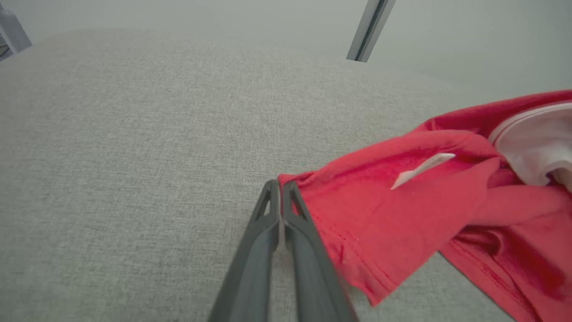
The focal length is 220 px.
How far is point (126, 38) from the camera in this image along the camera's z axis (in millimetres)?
281

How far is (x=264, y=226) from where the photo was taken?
3.00 inches

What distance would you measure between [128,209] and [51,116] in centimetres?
12.4

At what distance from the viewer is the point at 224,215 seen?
141mm

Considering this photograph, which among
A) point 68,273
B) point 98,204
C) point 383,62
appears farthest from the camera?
point 383,62

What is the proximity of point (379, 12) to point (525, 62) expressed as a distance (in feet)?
1.675

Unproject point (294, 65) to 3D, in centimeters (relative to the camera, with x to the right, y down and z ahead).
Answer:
(1.1, -14.1, 29.4)

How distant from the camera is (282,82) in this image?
25.3cm

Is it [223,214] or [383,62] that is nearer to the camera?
[223,214]

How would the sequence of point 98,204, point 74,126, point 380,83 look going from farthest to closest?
point 380,83, point 74,126, point 98,204

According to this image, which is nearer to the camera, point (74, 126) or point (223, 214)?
point (223, 214)

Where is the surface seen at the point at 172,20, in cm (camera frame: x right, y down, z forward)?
(-31.1, -40.4, 57.7)

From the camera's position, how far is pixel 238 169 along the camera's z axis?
164mm

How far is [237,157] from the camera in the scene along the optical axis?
170 mm

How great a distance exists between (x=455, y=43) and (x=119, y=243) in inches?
33.80

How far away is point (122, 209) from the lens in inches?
5.21

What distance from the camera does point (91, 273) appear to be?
110mm

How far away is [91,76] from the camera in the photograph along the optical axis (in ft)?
0.691

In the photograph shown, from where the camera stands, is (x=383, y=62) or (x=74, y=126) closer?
(x=74, y=126)

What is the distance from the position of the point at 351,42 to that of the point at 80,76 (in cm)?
63.7

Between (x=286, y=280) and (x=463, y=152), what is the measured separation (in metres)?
0.179

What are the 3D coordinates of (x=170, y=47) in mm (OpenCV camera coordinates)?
(-148, -156, 274)

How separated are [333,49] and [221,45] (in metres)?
0.449
